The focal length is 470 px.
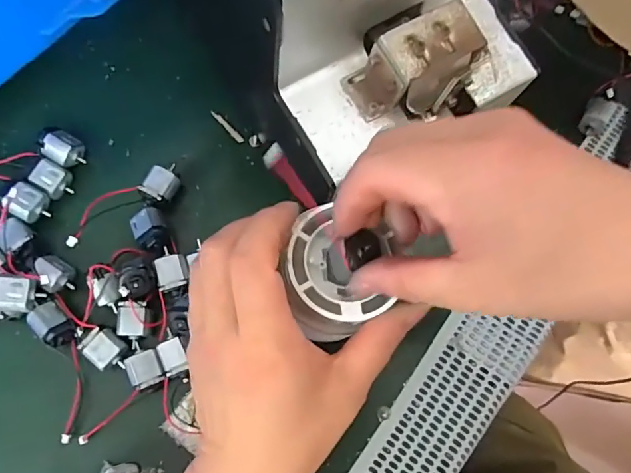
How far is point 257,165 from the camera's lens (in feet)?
1.001

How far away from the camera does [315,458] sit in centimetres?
19.2

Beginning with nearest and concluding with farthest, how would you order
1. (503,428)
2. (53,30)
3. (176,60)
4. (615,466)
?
1. (53,30)
2. (176,60)
3. (503,428)
4. (615,466)

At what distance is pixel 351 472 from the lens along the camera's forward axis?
0.858 ft

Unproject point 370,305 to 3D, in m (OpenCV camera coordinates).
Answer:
(0.024, 0.030, 0.204)

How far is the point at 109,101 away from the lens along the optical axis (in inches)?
12.14

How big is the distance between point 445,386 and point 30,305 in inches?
9.47

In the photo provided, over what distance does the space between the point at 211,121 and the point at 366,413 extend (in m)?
0.207

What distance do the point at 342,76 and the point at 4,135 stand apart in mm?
215

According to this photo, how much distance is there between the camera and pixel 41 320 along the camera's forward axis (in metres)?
0.251

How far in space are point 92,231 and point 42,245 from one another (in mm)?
28

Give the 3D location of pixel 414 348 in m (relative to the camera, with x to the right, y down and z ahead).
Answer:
(0.059, 0.068, 0.280)

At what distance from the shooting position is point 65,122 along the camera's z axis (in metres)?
0.301

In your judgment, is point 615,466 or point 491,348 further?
point 615,466

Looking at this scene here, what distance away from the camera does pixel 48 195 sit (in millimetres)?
275

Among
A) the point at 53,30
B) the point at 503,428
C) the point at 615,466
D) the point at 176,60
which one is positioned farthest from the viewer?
the point at 615,466

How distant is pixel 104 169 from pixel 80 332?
10.3 centimetres

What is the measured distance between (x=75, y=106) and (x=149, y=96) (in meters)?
0.047

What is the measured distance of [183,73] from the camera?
317mm

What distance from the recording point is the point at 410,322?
0.678ft

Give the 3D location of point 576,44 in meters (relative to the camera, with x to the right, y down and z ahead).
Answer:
(0.165, -0.121, 0.317)

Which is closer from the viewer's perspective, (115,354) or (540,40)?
(115,354)

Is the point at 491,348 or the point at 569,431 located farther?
the point at 569,431
